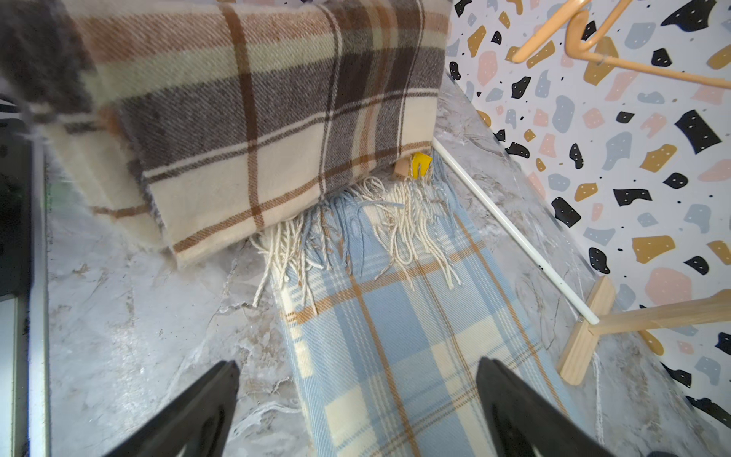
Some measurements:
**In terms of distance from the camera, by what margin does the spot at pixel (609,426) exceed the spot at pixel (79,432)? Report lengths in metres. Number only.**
0.128

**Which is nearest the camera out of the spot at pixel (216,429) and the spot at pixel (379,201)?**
spot at pixel (216,429)

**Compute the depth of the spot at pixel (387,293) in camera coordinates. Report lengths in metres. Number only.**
0.316

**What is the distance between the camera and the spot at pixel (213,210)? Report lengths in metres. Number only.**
0.224

